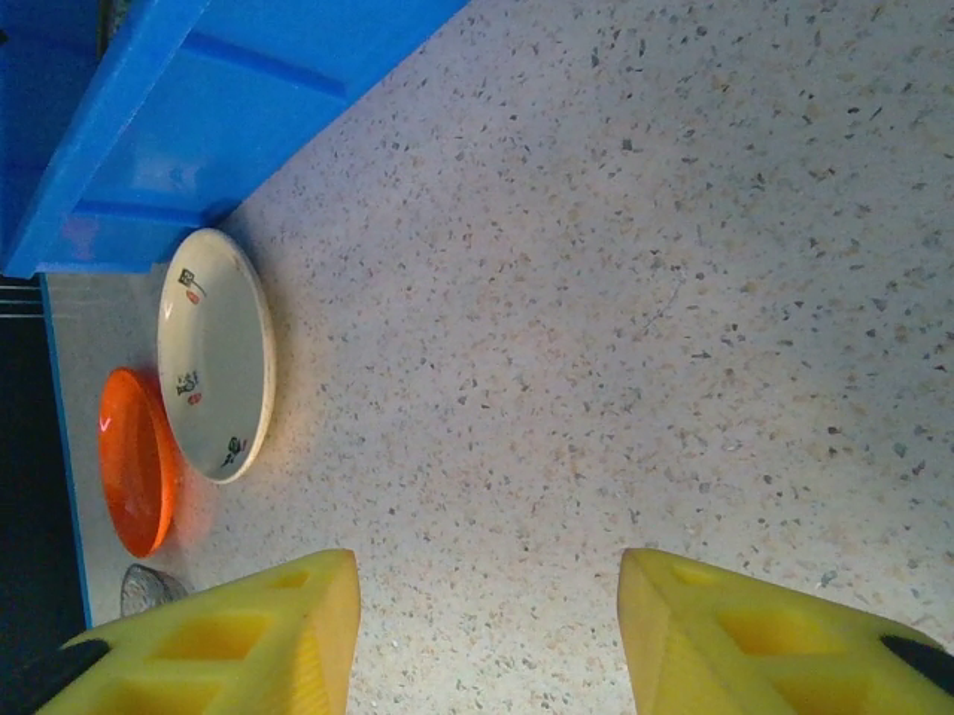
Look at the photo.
How far is the cream plate at (216,335) from my fingertips?

33.4 centimeters

How should the TCP move, along its own three axes, to reach the plastic bin at (130,149)?

left 15.6 centimeters; up 4.4 centimeters; forward 20.0 centimeters

